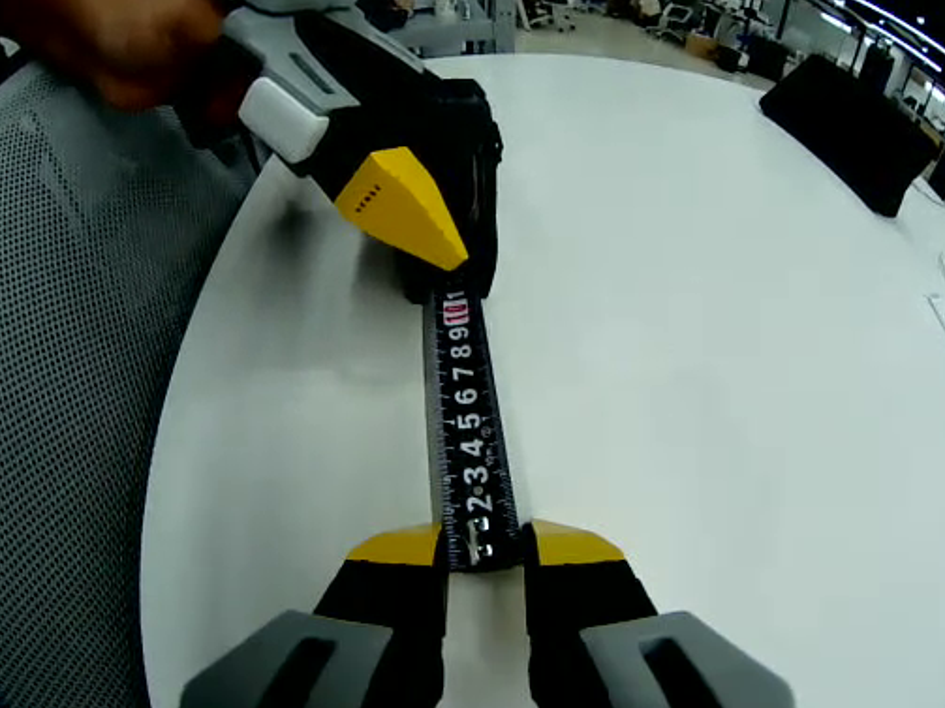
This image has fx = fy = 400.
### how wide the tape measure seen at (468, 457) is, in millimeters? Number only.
25

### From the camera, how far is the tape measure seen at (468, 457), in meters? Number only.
0.127

